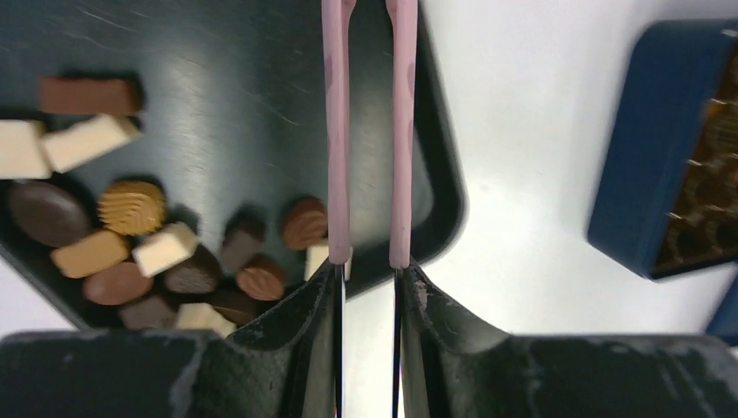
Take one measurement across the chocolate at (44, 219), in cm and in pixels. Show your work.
True size ≈ 2.7 cm
Opposite edges: (35, 239), (60, 189)
Size in the image = √((60 - 35)² + (239 - 189)²) = 56 px
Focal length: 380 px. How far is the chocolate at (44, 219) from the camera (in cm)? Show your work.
Depth = focal length × true size / size in the image = 380 × 2.7 / 56 = 18.3 cm
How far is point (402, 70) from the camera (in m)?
0.098
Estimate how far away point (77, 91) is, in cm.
16.5
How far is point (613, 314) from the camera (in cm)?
39.4
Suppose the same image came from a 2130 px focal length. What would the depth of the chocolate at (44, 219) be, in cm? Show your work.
Depth = focal length × true size / size in the image = 2130 × 2.7 / 56 = 102.7 cm
